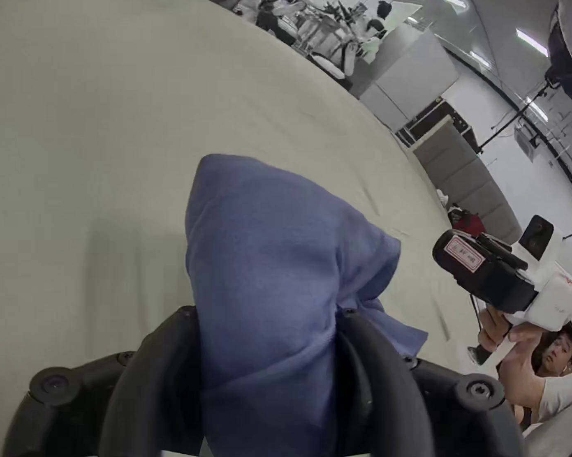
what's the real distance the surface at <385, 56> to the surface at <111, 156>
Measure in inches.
roughly 153.3in
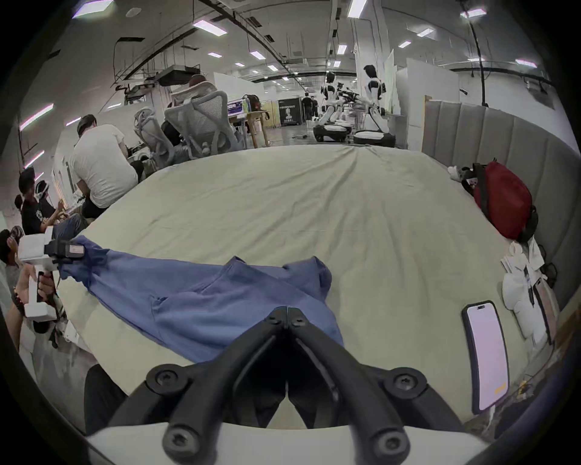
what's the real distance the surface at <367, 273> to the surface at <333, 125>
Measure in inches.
roughly 149.3in
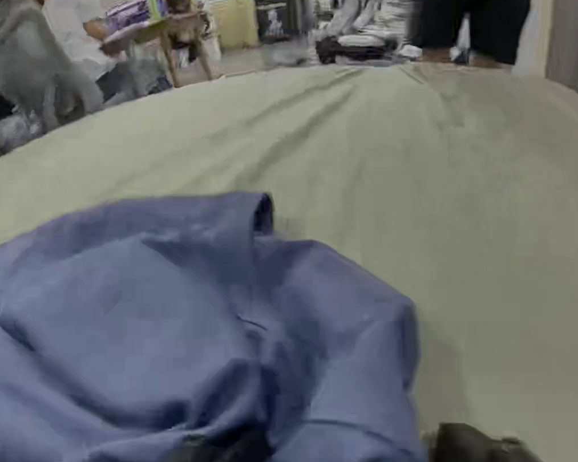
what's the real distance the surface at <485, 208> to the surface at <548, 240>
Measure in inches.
roughly 1.8in
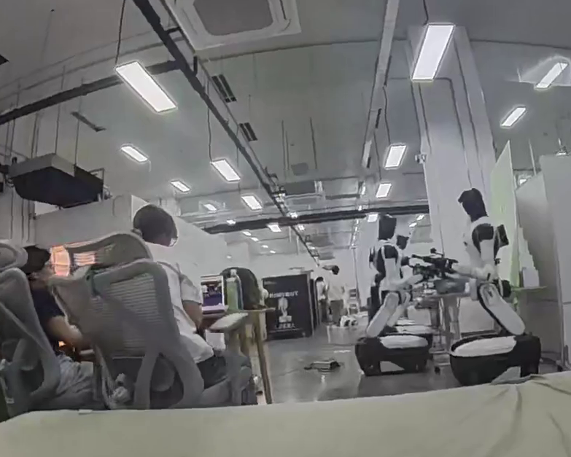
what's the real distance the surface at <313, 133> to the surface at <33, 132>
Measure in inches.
roughly 221.1in
